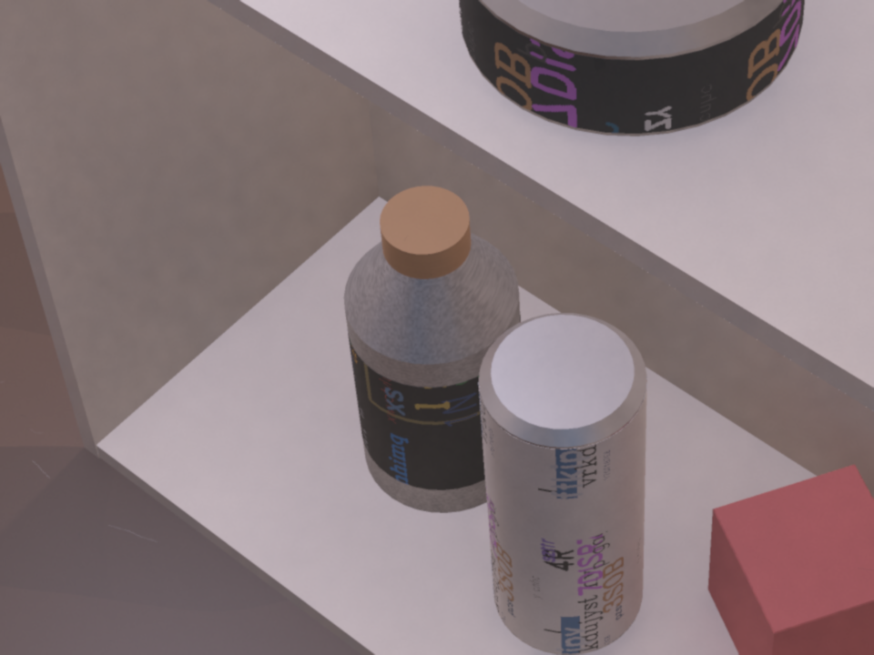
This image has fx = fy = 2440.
Prompt: Between the can located at column 565, row 479 and the point at column 489, row 224, which is further from where the shot was taken?
Response: the point at column 489, row 224

Prompt: How far from the camera would you say the point at column 493, row 240 is? Use cm.
Response: 95.2 centimeters

Prompt: The bottle located at column 426, row 347 closer than 40 centimeters to the lens?
Response: no

Prompt: Q: distance between the can located at column 565, row 479 and the bottle located at column 426, row 347? Use cm.
Response: 8.3 centimeters

